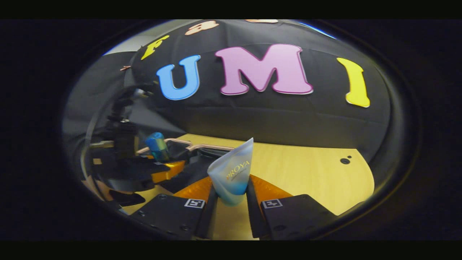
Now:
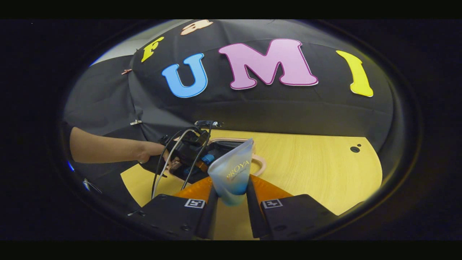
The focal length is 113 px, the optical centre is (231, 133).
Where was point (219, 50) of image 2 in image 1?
[216, 53]
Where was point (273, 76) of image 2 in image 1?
[266, 82]
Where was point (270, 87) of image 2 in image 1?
[262, 94]
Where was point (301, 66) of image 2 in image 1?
[297, 73]
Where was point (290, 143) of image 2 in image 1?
[277, 154]
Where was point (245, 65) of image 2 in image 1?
[239, 70]
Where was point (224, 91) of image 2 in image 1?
[214, 96]
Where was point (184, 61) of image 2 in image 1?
[180, 62]
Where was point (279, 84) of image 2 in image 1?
[271, 91]
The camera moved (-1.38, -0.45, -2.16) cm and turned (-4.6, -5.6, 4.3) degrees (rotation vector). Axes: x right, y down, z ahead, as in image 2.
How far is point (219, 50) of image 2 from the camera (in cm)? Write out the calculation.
In image 1: (216, 53)
Lens distortion: too large to triangulate
Estimated depth ≈ 38.9 cm
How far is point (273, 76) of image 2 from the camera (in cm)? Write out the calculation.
In image 1: (266, 82)
Lens distortion: too large to triangulate
Estimated depth ≈ 37.8 cm
